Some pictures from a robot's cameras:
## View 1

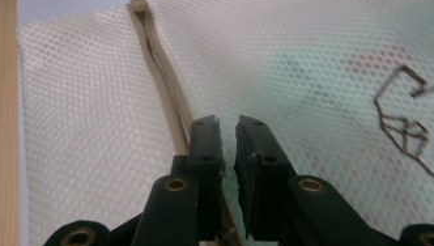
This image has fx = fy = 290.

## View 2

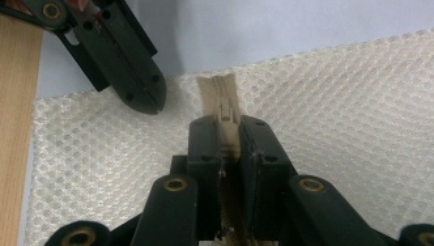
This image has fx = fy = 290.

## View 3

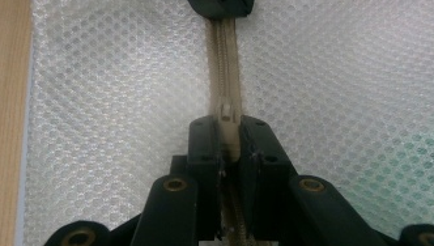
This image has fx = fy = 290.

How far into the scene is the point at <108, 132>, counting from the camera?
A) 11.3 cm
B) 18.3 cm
A
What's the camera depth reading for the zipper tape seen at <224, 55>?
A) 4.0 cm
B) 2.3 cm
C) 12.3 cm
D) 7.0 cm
C
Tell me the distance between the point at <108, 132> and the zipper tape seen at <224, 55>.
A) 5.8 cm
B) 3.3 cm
A
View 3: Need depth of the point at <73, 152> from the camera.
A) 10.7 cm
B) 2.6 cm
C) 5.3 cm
A
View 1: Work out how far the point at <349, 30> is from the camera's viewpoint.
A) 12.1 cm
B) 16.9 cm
B
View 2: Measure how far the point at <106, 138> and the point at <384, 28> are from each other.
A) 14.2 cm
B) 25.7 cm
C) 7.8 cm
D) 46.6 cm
A
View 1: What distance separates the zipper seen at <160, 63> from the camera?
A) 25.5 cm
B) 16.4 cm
B
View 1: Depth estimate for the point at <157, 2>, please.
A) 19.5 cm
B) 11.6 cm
A
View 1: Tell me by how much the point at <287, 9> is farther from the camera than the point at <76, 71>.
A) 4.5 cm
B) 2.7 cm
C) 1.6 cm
B
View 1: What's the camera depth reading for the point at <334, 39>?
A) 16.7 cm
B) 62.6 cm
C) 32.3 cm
A
